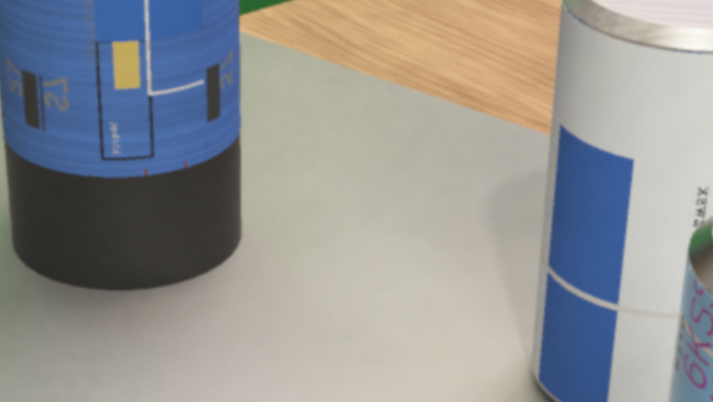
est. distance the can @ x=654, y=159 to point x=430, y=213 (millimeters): 168
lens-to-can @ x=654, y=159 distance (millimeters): 450
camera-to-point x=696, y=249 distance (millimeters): 316
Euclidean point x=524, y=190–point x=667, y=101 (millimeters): 187
